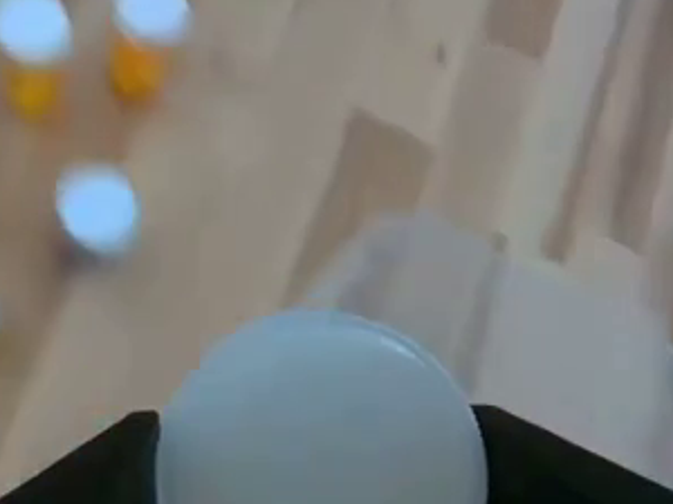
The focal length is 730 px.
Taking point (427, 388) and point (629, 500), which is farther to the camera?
point (427, 388)

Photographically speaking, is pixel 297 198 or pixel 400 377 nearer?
pixel 400 377

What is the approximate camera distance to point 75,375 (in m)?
0.28

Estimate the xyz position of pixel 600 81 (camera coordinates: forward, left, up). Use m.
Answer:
(0.429, -0.142, 0.092)

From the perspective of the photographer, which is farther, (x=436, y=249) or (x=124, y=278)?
(x=436, y=249)

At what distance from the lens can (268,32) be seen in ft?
1.16

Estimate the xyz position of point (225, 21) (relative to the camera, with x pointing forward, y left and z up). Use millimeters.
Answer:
(345, 53, 108)

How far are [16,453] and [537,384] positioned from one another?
0.812ft

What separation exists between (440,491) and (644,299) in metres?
0.35

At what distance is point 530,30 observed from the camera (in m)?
0.42

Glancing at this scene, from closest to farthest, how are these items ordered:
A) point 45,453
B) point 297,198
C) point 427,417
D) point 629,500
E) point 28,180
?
point 629,500, point 427,417, point 45,453, point 28,180, point 297,198

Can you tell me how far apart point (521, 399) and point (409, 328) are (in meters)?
0.07

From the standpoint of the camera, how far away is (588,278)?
39.8 centimetres

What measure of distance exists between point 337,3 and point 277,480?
31.7 centimetres

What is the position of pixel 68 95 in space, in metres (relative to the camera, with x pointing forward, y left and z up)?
(0.308, 0.116, 0.068)

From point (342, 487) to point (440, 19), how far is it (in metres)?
0.34

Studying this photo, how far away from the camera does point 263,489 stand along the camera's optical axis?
9.4 centimetres

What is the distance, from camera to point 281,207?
1.106 ft

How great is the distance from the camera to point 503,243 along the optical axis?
0.38 metres

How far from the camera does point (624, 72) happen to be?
0.44 m

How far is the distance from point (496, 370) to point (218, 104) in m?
0.18

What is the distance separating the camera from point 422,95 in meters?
0.38

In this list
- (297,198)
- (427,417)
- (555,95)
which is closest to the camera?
(427,417)
